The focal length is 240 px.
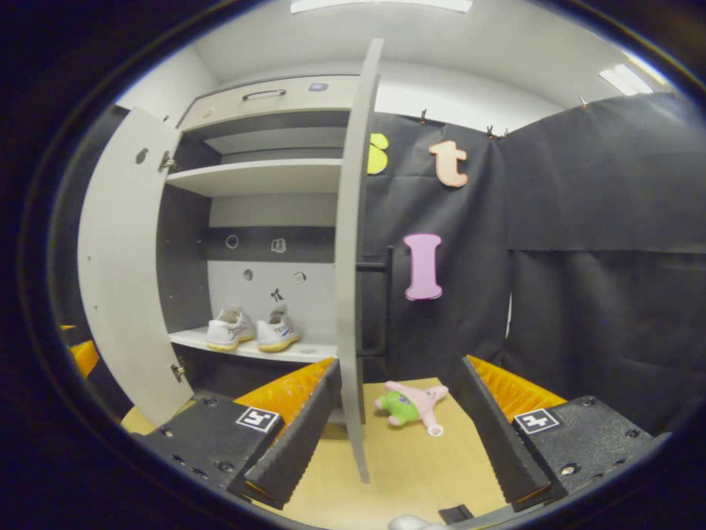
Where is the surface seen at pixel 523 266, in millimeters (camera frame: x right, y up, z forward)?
(733, -5, 832)

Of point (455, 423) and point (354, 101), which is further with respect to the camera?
point (455, 423)

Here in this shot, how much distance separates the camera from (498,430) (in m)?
0.058

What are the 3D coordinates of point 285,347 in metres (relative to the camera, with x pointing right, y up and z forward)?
(-0.176, -0.227, 0.543)

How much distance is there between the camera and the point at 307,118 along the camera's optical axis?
45.4 centimetres

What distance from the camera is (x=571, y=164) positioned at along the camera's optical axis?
0.493 m

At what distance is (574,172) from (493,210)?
45.3 cm

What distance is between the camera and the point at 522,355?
819 millimetres

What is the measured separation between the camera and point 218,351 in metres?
0.434

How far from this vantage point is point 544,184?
0.649 m

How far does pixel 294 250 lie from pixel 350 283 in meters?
0.576

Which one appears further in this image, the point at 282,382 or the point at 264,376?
the point at 264,376

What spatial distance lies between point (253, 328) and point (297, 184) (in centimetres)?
45.1

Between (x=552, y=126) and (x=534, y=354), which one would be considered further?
(x=534, y=354)

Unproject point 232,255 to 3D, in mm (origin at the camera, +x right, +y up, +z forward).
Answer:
(-409, 36, 718)

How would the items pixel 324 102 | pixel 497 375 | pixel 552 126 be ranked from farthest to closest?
pixel 552 126
pixel 324 102
pixel 497 375

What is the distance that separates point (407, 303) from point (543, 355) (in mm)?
678

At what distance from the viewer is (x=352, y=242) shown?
180 millimetres

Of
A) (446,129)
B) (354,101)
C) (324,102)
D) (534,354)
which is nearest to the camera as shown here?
(354,101)

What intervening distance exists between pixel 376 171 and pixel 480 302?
82.6cm

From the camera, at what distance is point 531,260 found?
2.565 feet

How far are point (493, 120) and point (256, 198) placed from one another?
127.9cm

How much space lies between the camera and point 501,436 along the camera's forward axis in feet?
0.177
